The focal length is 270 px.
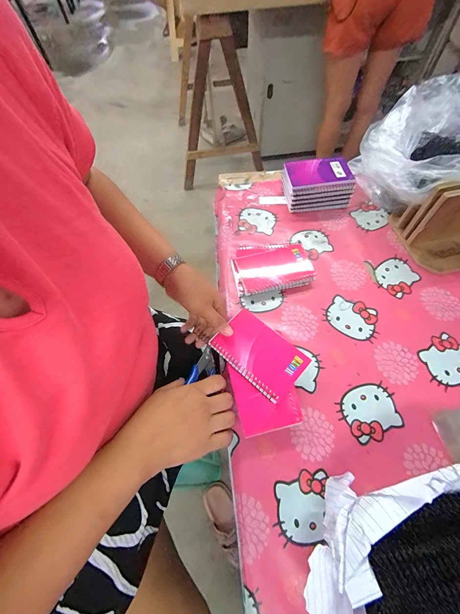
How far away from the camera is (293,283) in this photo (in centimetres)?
49.2

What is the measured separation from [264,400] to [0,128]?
37.5 centimetres

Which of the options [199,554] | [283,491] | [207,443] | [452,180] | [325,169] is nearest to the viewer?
[207,443]

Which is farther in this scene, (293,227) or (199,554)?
(199,554)

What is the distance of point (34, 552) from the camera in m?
0.23

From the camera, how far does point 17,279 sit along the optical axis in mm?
185

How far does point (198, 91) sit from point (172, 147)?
67.5 centimetres

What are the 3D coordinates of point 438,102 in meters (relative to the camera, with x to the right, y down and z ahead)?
(0.413, -0.407, 0.539)

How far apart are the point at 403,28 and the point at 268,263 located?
3.955ft

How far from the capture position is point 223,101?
1.91 m

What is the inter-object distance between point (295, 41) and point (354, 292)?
1466 millimetres

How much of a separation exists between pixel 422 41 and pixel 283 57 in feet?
2.23

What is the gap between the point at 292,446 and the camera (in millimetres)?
381

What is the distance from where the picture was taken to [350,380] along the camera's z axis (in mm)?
418

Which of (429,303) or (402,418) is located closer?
(402,418)

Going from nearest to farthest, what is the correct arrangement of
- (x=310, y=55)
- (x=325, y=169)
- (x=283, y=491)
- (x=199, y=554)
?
(x=283, y=491), (x=325, y=169), (x=199, y=554), (x=310, y=55)

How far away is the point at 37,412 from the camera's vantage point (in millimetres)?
182

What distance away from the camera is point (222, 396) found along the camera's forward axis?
0.35 meters

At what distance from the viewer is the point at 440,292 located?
1.598 feet

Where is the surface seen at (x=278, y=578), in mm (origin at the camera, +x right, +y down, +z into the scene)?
(56, 313, 314)

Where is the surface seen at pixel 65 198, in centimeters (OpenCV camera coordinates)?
(-13.6, -9.0, 22.4)

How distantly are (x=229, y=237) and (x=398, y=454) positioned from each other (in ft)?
1.50

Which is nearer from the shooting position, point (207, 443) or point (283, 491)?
point (207, 443)
